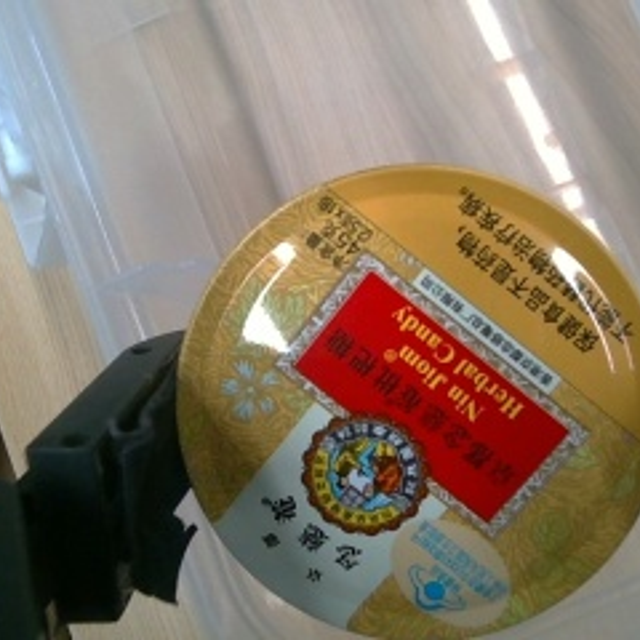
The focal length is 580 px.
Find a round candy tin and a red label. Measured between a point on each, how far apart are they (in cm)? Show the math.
Round candy tin: pixel (422, 409), depth ~ 7.3 cm
Red label: pixel (382, 361), depth ~ 7.3 cm
Gap across the image ~ 0.8 cm
Depth gap = 7.3 - 7.3 = 0.0 cm
Straight-line distance = sqrt(gap across the image**2 + depth gap**2) = sqrt(0.8**2 + 0.0**2) = 0.8 cm
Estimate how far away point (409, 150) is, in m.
0.215
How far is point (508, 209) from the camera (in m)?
0.071
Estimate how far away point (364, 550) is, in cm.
7.7
